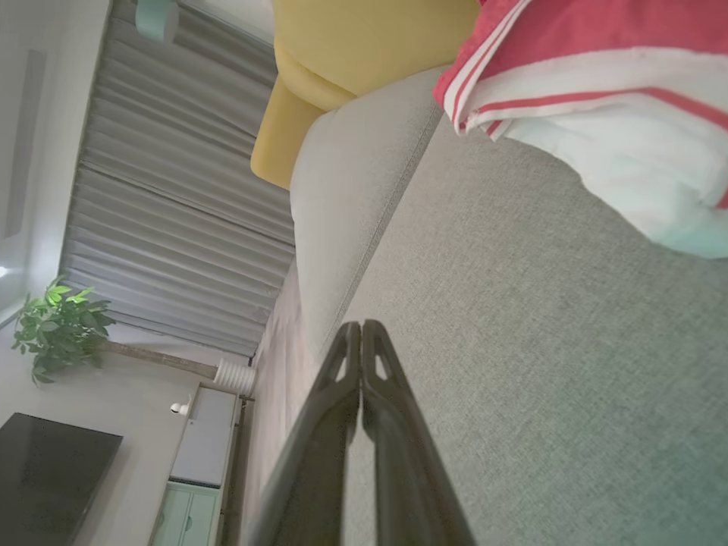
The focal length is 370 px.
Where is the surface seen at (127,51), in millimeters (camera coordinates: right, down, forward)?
(-1866, -1748, 3002)

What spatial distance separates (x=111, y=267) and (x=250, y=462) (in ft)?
7.911

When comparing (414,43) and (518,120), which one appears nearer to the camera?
(518,120)

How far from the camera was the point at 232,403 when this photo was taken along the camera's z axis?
296.1 cm

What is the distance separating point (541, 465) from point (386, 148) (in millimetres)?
550

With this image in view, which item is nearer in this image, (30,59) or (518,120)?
(518,120)

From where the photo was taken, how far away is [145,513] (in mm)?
2133

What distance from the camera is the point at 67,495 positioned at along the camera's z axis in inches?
78.65

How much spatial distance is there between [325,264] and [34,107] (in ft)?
11.581

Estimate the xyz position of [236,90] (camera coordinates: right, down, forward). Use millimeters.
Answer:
(-1074, -1528, 3235)

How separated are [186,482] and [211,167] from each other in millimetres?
2568

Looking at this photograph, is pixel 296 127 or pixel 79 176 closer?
pixel 296 127

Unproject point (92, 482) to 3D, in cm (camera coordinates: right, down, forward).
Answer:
(-166.2, 128.0, 212.4)

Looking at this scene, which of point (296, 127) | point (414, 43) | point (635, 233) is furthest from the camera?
point (296, 127)

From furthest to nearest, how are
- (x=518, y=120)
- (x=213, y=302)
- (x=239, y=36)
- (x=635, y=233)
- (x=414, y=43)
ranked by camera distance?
(x=213, y=302)
(x=239, y=36)
(x=414, y=43)
(x=518, y=120)
(x=635, y=233)

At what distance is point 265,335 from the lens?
3828mm

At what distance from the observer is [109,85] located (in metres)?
3.055

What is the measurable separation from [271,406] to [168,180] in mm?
2271

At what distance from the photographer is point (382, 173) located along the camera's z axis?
1.981ft

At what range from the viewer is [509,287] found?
0.193 m

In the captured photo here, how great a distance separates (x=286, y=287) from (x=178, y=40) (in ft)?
7.212

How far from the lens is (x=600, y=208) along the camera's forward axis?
0.164 meters

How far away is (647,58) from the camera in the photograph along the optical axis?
0.121 m
